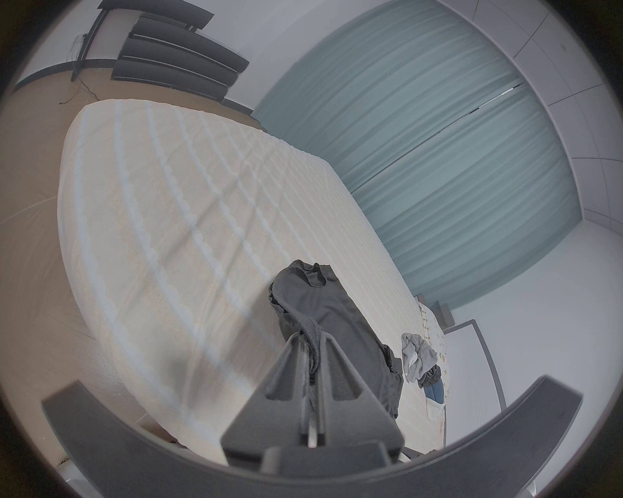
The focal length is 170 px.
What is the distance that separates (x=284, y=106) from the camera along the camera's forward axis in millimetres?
1547

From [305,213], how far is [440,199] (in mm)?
1425

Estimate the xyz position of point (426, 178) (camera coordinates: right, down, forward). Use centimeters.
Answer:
(102.1, -62.6, 124.3)

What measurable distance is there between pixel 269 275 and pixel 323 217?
1.220ft

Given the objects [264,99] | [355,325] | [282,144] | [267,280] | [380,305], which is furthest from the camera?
[264,99]

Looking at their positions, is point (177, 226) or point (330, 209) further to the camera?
point (330, 209)

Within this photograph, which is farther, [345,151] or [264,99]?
[264,99]

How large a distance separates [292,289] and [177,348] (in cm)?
20.9

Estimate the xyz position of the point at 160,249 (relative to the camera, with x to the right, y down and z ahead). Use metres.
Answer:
(-0.194, 0.001, 0.172)

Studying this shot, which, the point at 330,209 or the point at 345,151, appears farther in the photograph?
the point at 345,151

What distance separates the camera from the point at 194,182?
25.4cm

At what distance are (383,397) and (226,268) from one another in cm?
49.0

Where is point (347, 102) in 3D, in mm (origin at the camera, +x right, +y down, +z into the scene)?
(355, -1408, 1285)

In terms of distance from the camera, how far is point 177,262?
7.27 inches

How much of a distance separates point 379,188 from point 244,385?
1.638 m

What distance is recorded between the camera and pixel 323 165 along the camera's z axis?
114.6 cm

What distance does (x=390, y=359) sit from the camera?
1.424 feet

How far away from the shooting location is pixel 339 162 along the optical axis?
151.2 cm

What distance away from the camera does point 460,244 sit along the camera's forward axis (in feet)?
4.165

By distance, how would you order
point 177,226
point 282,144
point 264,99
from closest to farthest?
point 177,226 → point 282,144 → point 264,99

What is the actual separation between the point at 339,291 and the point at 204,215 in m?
0.354

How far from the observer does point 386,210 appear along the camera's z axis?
148.0 centimetres

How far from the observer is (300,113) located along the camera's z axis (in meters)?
1.501
